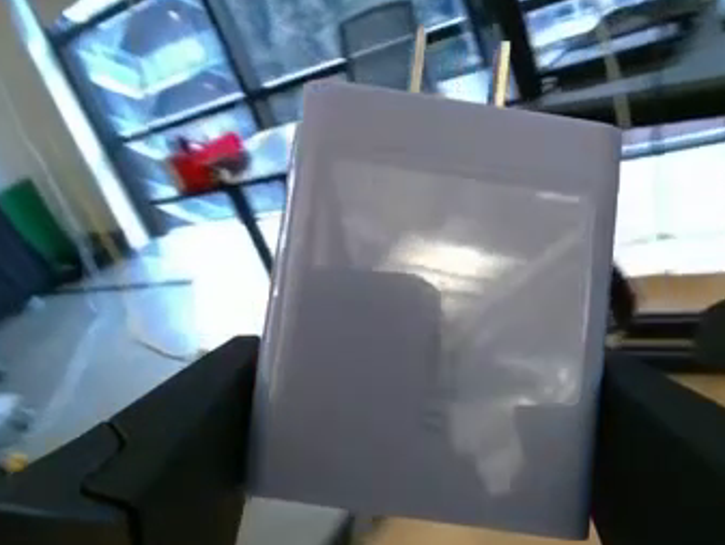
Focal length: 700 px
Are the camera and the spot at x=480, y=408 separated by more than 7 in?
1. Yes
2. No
2
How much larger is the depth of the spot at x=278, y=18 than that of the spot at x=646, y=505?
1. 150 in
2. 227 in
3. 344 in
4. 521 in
1
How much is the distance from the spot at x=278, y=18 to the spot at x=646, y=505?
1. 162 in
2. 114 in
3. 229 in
1
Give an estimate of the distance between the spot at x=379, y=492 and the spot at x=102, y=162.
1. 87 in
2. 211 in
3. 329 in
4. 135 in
2
